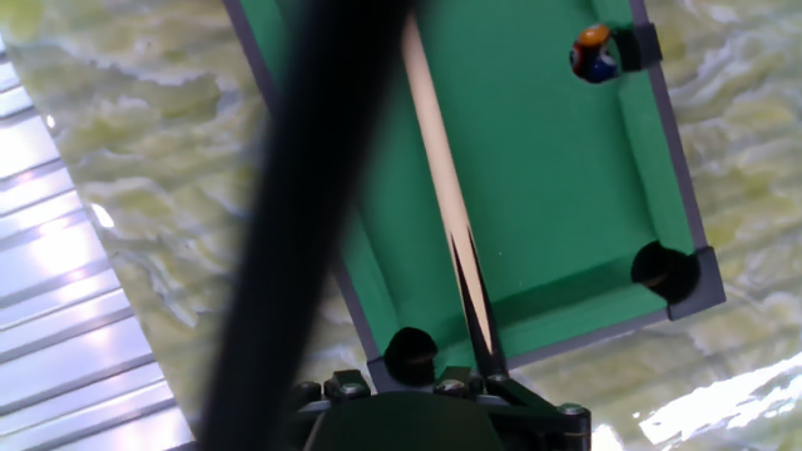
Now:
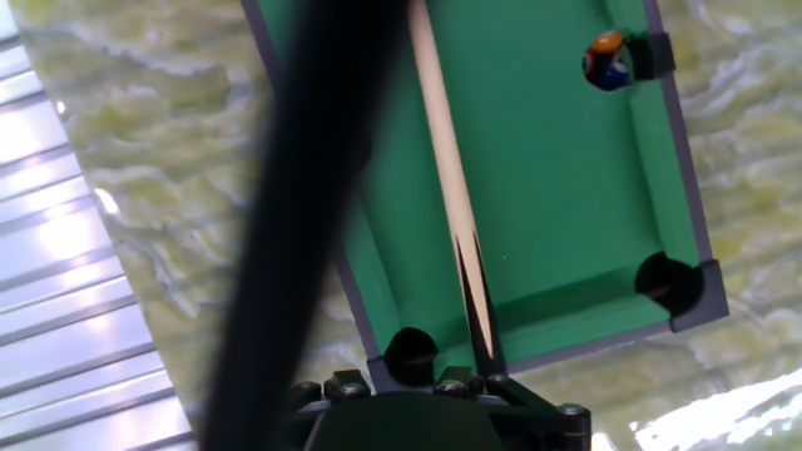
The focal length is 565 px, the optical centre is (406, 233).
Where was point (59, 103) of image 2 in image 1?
[49, 118]
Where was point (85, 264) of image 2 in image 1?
[82, 279]
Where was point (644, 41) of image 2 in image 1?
[630, 33]
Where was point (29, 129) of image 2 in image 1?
[23, 144]
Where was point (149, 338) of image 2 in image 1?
[149, 350]
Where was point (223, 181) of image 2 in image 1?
[216, 189]
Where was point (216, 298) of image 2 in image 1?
[214, 307]
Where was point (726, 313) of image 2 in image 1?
[723, 300]
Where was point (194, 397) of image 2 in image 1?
[195, 406]
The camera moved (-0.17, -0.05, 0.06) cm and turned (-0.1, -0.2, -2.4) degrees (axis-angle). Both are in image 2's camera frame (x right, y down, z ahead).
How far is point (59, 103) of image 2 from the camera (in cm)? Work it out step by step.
Same point in image 1: (49, 118)
Lens distortion: small
Without the rotation = (49, 118) rotated by (0.1, 0.2, 2.4) degrees = (57, 102)
Shift in x = 57 - 59 = -2 px, too small to triangulate
Depth ≈ 40.0 cm
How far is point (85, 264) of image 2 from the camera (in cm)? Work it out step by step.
Same point in image 1: (82, 279)
Lens distortion: small
Without the rotation = (82, 279) rotated by (0.1, 0.2, 2.4) degrees = (83, 264)
Shift in x = 83 - 85 = -2 px, too small to triangulate
Depth ≈ 42.4 cm
